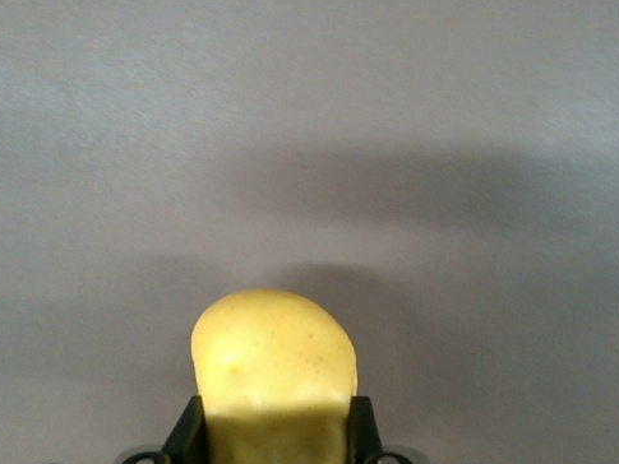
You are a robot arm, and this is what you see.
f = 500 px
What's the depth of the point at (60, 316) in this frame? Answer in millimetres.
208 millimetres
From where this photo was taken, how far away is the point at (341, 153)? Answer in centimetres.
20.0 centimetres
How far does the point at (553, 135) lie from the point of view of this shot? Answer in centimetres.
20.0 centimetres
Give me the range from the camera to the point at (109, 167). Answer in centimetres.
19.9 centimetres
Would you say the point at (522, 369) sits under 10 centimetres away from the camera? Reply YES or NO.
NO
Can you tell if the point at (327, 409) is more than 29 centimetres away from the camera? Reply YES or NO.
NO
